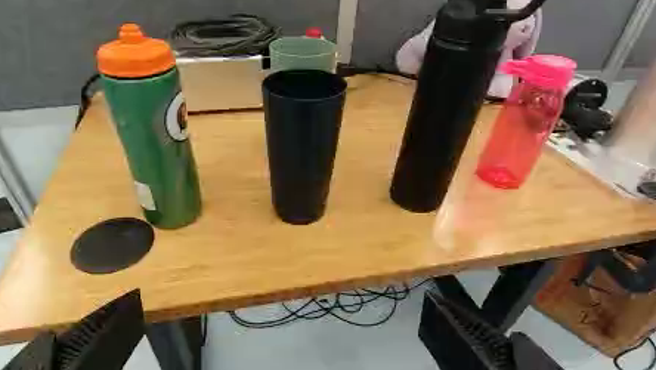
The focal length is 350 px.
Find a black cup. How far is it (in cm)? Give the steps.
Position in the image: (302, 151)
Edges: (304, 70), (304, 224)
Size in pixels = 224 − 70 = 154 px
Real size ≈ 18.1 cm
Distance = focal length × real size ÷ size in pixels = 350 × 18.1 ÷ 154 = 41.1 cm
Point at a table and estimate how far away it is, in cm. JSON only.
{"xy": [226, 265], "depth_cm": 40.1}
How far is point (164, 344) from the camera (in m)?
0.735
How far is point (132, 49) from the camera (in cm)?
32.2
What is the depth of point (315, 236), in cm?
43.9
